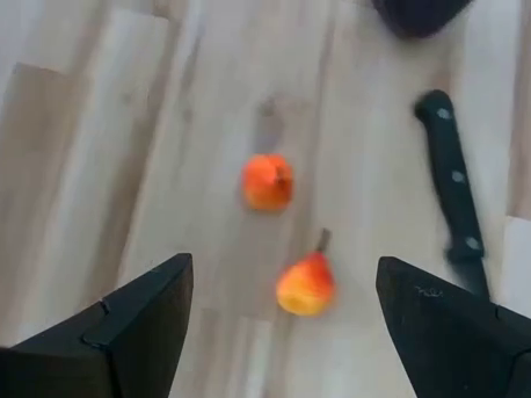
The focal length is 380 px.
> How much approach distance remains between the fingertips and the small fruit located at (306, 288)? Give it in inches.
approximately 2.7 in
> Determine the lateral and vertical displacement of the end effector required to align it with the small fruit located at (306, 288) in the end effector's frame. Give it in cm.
1.7 cm right; 4.5 cm down
